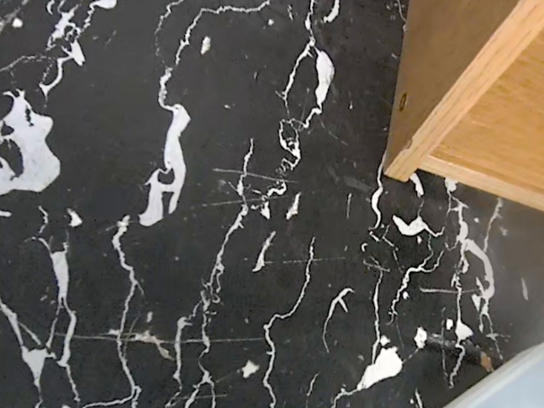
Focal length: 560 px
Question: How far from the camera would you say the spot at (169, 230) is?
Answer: 23.5 centimetres

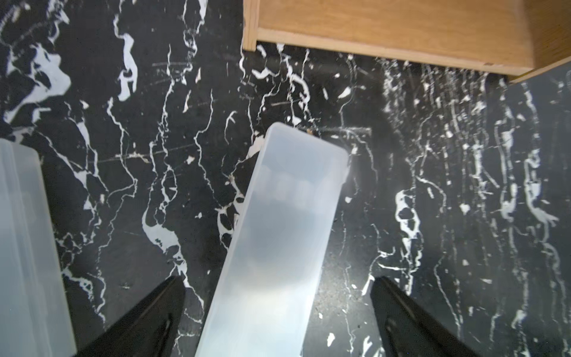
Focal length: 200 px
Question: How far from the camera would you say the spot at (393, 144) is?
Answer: 19.8 centimetres

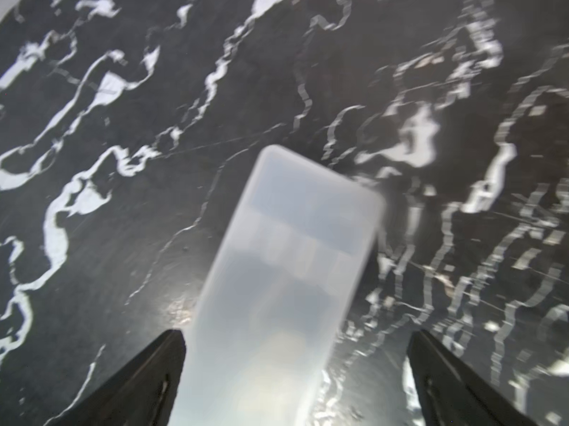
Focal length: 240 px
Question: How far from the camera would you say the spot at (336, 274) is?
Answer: 14.0 centimetres

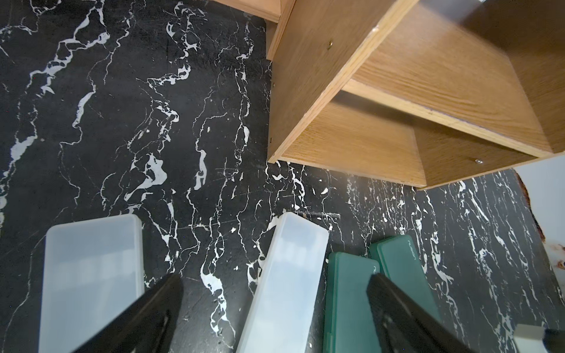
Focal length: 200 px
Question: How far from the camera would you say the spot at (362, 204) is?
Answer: 33.6 centimetres

